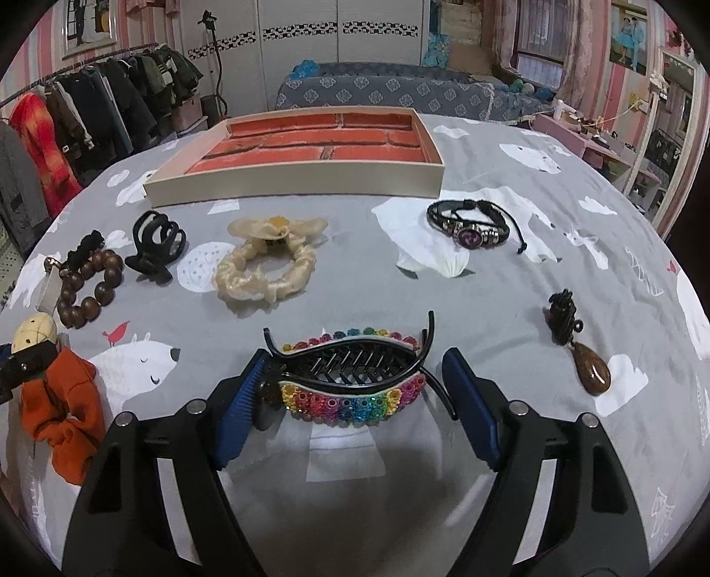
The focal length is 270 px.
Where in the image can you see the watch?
(47, 284)

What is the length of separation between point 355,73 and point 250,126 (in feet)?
9.27

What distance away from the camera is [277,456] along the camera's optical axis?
103 millimetres

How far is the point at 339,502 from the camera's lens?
88 millimetres

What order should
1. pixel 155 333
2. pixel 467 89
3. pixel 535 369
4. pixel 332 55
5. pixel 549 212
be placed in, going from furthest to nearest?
pixel 332 55 → pixel 467 89 → pixel 549 212 → pixel 155 333 → pixel 535 369

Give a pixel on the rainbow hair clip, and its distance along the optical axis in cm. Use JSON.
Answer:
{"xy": [351, 391], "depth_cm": 9.6}

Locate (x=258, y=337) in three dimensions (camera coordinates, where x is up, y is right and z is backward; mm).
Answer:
(-32, -54, -148)

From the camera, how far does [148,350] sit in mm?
138

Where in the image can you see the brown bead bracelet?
[89, 289]

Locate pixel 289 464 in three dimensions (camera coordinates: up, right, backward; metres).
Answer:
(-0.081, -0.029, -0.100)

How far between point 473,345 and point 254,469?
12.9 centimetres

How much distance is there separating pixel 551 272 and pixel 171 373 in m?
0.27

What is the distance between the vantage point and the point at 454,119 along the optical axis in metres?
0.45

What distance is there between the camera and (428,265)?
18.3 cm

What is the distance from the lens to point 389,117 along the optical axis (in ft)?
1.26

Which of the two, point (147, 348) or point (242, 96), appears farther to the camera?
point (242, 96)

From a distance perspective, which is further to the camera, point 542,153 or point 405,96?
point 405,96

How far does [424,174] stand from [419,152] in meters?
0.12

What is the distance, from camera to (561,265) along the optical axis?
178 mm

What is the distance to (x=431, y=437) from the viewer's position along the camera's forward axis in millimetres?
108
